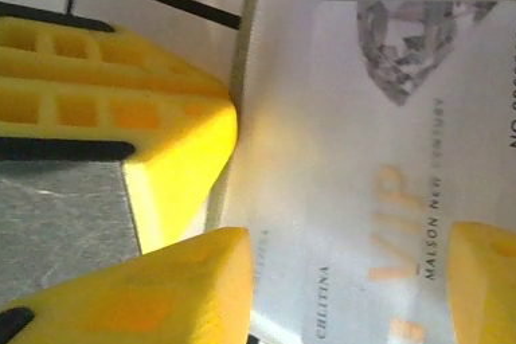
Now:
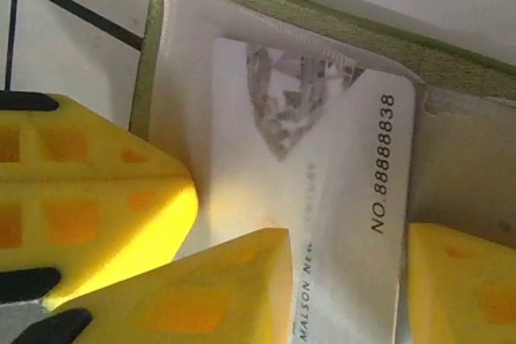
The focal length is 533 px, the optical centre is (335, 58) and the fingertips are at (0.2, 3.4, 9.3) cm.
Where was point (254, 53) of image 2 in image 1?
[367, 7]
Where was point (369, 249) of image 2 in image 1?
[508, 165]
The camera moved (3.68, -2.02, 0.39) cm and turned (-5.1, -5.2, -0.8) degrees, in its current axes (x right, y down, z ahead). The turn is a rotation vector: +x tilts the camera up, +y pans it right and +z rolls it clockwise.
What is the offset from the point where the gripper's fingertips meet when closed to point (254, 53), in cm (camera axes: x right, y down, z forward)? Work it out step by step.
In image 1: (367, 7)
Lens distortion: small
Corrected for the turn = (367, 7) rotated by (5.1, 5.2, 0.8) degrees = (418, -41)
Parallax in x = 418 - 254 = 164 px
Pixels from centre = 418 - 335 = 83 px
Depth = (focal length * move right - pixels from centre * move ahead) / parallax = (533 * 3.68 - 83 * 0.39) / 164 = (1961.44 - 32.37) / 164 = 1929.07 / 164 = 11.8 cm
Right of the camera = (x - centre x) * depth / focal length = (254 - 335) * 11.8 / 533 = -1.8 cm
Down from the camera = (y - centre y) * depth / focal length = (53 - 58) * 11.8 / 533 = -0.1 cm
From the fingertips = (right, down, depth) - fingertips = (-1.8, -0.1, 11.8) - (0.2, 3.4, 9.3) = (-2.0, -3.5, 2.5) cm
Is that point where the fingertips would close? no
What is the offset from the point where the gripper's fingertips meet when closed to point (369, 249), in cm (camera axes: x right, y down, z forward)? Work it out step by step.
In image 1: (508, 165)
Lens distortion: small
Corrected for the turn = (508, 165) rotated by (5.1, 5.2, 0.8) degrees = (559, 122)
Parallax in x = 559 - 369 = 190 px
Pixels from centre = 559 - 335 = 224 px
Depth = (focal length * move right - pixels from centre * move ahead) / parallax = (533 * 3.68 - 224 * 0.39) / 190 = (1961.44 - 87.36) / 190 = 1874.08 / 190 = 9.9 cm
Right of the camera = (x - centre x) * depth / focal length = (369 - 335) * 9.9 / 533 = 0.6 cm
Down from the camera = (y - centre y) * depth / focal length = (249 - 58) * 9.9 / 533 = 3.5 cm
From the fingertips = (right, down, depth) - fingertips = (0.6, 3.5, 9.9) - (0.2, 3.4, 9.3) = (0.4, 0.1, 0.6) cm
Is that point where the fingertips would close? yes
